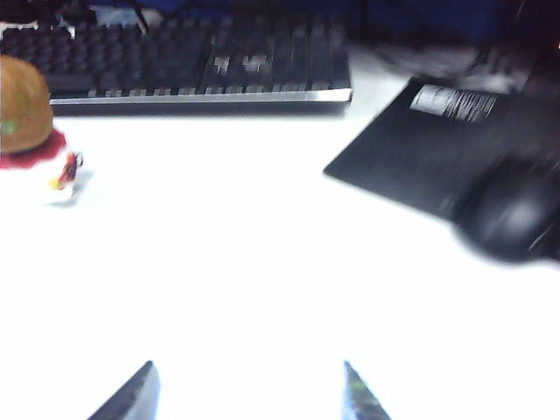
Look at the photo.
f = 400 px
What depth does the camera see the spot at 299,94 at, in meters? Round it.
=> 0.37
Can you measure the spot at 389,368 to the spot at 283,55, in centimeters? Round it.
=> 30
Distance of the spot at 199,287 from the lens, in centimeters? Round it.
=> 24
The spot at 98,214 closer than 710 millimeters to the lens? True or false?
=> True
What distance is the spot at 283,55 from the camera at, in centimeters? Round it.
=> 39
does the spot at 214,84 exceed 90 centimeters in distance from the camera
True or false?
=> False
